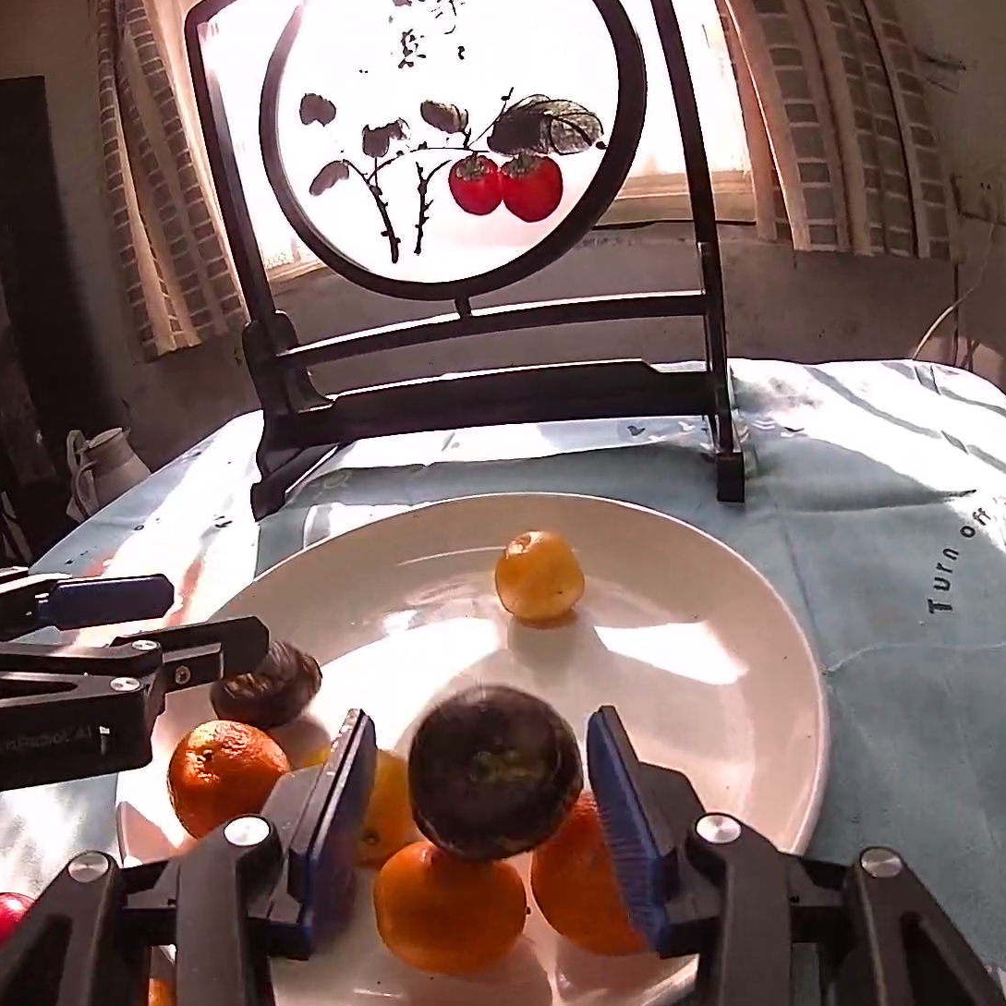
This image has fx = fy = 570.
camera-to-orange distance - 158 mm
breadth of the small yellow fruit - 39 mm
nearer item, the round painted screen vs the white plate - the white plate
